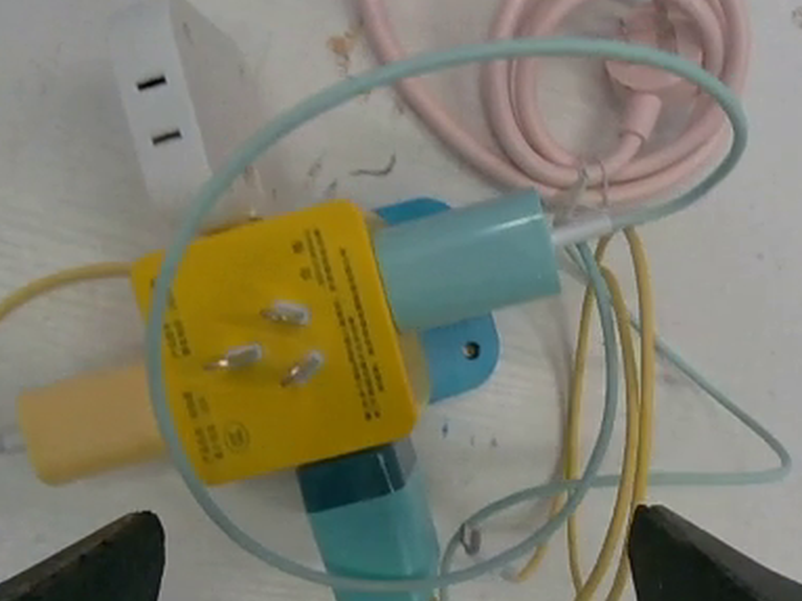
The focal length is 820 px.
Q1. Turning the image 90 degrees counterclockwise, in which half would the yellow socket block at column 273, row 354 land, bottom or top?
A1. bottom

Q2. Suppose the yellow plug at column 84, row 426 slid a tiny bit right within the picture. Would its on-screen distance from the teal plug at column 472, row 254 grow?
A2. no

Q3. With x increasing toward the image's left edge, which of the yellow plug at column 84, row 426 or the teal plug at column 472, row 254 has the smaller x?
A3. the teal plug

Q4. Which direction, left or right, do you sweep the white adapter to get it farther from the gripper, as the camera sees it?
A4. left

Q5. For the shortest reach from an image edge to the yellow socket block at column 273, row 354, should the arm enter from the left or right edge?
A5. left

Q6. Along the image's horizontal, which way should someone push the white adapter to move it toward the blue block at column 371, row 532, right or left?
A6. right

